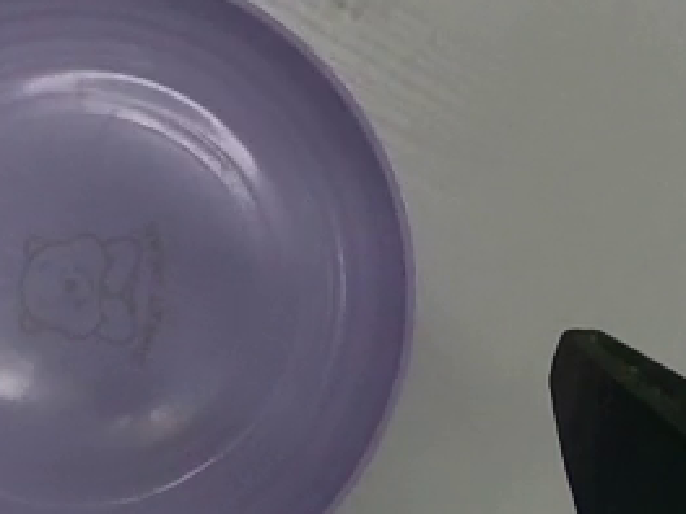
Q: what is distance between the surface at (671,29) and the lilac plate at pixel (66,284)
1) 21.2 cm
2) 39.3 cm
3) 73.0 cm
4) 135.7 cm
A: 1
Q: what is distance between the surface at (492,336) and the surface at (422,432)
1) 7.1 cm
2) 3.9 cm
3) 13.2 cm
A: 2
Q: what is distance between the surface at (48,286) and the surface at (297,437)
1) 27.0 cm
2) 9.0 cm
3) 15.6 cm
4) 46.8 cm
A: 2
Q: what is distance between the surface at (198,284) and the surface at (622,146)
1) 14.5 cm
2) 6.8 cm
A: 1
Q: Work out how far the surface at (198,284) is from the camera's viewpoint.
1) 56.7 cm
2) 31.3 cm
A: 2
